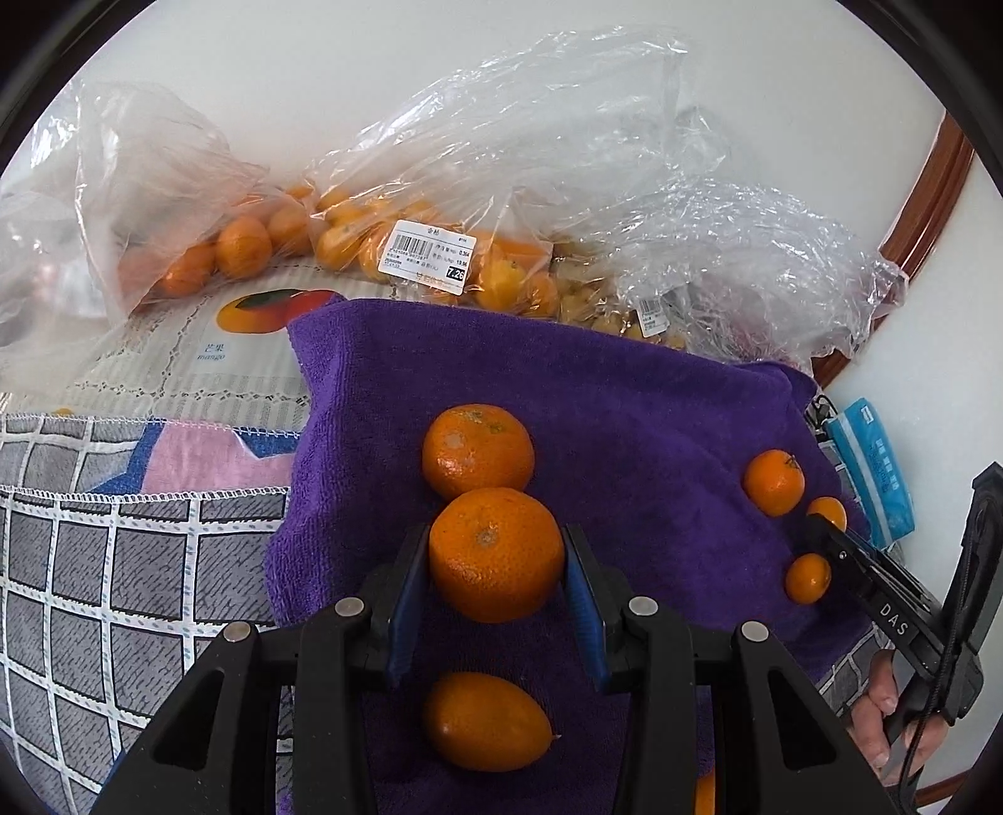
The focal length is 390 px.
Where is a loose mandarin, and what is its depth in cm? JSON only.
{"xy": [477, 451], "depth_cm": 13.2}
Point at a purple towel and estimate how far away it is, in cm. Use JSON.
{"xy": [628, 401], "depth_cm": 21.7}
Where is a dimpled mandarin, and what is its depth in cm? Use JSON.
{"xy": [494, 554], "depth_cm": 9.7}
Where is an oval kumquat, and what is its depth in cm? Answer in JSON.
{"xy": [486, 721], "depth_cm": 8.3}
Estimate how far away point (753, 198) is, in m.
0.182
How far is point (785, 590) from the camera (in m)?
0.173
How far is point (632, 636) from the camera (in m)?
0.070
